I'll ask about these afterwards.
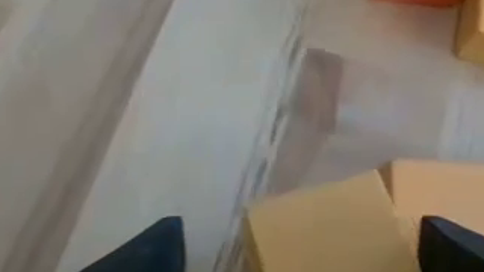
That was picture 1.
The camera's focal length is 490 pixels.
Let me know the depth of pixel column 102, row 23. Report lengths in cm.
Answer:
14.8 cm.
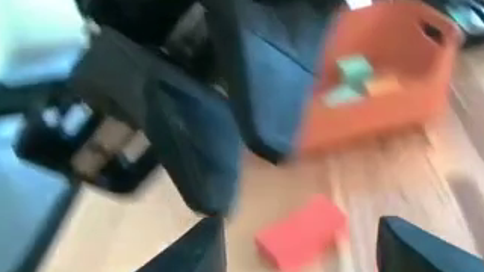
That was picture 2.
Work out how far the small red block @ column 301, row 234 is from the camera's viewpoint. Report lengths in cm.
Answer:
33.1 cm.
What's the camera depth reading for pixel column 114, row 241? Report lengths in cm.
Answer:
39.1 cm.
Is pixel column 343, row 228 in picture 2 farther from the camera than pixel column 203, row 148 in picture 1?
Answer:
Yes.
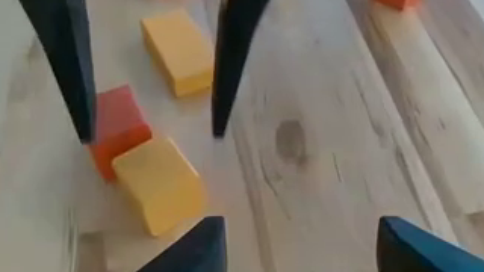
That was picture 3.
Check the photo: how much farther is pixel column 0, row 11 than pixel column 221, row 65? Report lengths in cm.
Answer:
14.8 cm.
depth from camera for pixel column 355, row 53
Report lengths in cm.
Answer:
31.1 cm.
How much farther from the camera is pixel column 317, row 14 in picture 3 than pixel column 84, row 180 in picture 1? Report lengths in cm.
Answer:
20.5 cm.
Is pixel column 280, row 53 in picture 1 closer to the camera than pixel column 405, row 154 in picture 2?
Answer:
Yes.
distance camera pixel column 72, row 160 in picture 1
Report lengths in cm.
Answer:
13.3 cm.
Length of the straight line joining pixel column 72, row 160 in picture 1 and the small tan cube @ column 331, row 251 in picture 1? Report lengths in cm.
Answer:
7.4 cm.
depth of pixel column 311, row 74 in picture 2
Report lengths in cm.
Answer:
13.8 cm.
